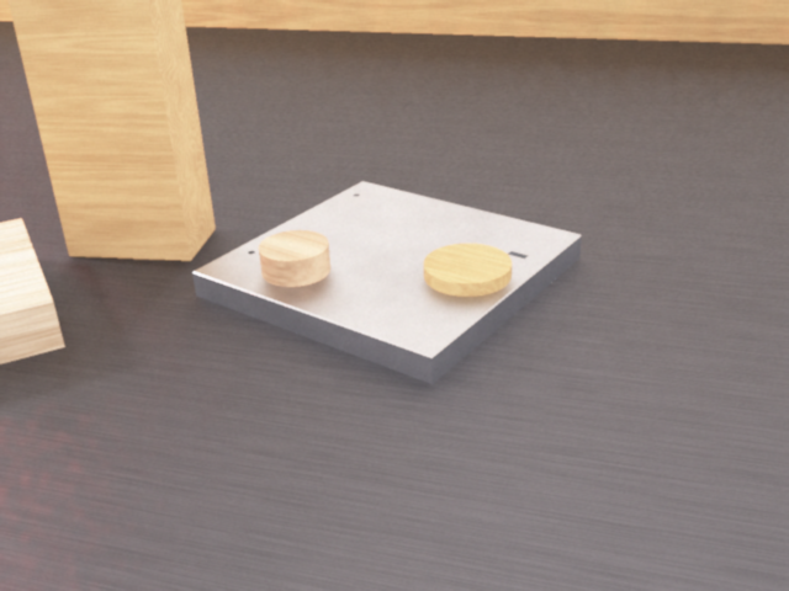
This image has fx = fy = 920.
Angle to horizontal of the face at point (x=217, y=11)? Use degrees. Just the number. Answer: 90
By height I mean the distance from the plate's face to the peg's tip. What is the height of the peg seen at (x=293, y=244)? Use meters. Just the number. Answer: 0.014
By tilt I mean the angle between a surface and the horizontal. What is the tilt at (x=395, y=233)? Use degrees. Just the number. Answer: 0
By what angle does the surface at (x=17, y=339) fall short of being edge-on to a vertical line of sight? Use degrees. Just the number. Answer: 0
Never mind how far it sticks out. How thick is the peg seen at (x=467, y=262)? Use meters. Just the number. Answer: 0.043
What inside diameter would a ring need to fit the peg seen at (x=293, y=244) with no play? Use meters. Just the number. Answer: 0.034
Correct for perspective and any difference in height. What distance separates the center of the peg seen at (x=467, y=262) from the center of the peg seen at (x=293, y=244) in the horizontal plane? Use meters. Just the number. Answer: 0.085
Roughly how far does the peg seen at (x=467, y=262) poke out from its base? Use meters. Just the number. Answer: 0.007
